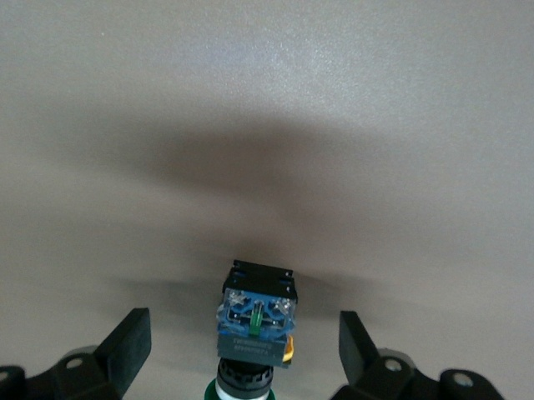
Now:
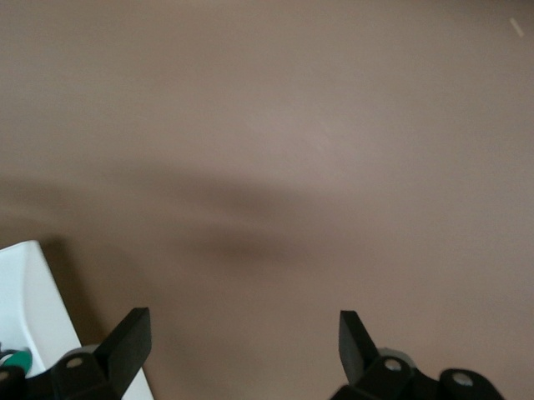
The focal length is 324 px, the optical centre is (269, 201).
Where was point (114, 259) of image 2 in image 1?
out of view
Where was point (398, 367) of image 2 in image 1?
on the gripper
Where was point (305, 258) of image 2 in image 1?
[275, 225]
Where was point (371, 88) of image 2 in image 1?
out of view
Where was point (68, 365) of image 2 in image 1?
on the gripper
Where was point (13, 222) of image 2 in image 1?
out of view
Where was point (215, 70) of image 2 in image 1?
out of view
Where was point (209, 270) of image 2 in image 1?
[23, 244]
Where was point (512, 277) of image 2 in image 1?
out of view
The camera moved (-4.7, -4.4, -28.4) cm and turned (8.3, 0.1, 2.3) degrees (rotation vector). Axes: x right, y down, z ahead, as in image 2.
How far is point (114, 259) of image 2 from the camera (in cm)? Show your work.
In image 1: out of view, so can't triangulate
Estimated depth ~ 45.1 cm
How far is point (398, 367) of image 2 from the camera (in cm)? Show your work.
In image 1: it moves with the camera, so can't triangulate
Estimated depth ~ 10.2 cm
